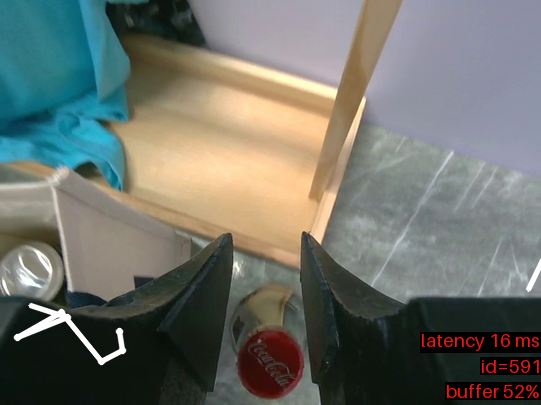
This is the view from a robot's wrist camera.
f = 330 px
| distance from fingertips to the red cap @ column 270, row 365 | 5.0 cm. |
